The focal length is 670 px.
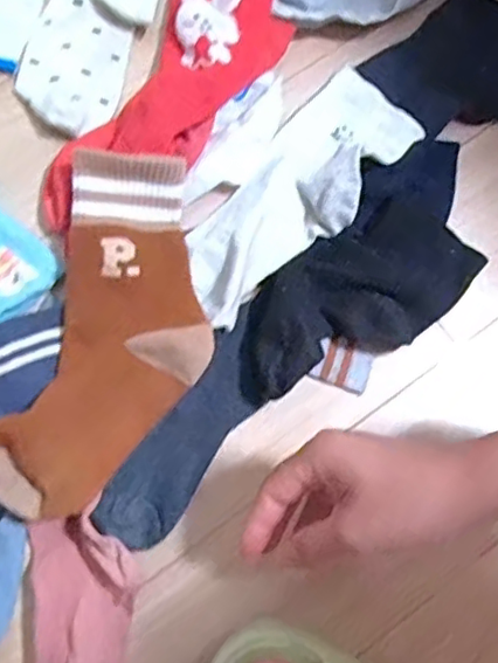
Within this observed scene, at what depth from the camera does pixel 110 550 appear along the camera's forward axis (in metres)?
0.423

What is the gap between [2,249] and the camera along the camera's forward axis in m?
0.477

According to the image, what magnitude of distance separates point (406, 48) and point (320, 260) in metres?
0.185

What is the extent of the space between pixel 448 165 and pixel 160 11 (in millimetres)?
255

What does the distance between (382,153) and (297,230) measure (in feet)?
0.295

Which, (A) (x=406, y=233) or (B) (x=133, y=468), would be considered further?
(A) (x=406, y=233)

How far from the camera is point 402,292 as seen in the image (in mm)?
498

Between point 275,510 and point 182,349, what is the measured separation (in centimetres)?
12.6

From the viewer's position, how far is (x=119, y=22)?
1.725ft

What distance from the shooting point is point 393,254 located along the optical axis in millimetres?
503

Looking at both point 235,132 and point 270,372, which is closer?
point 270,372

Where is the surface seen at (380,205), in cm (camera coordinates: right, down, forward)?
(9.6, -9.3, 50.4)

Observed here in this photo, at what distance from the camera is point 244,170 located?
0.503 m

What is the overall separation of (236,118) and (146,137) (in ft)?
0.260

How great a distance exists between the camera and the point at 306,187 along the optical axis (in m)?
0.495

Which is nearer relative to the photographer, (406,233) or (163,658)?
(163,658)

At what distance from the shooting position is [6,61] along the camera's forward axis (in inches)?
20.15

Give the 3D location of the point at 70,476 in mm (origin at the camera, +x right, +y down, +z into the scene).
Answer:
(-116, 94, 429)

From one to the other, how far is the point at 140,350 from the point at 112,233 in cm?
8.5

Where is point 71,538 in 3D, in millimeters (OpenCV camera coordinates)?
(-120, 140, 444)

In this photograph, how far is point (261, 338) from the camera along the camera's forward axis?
18.48 inches
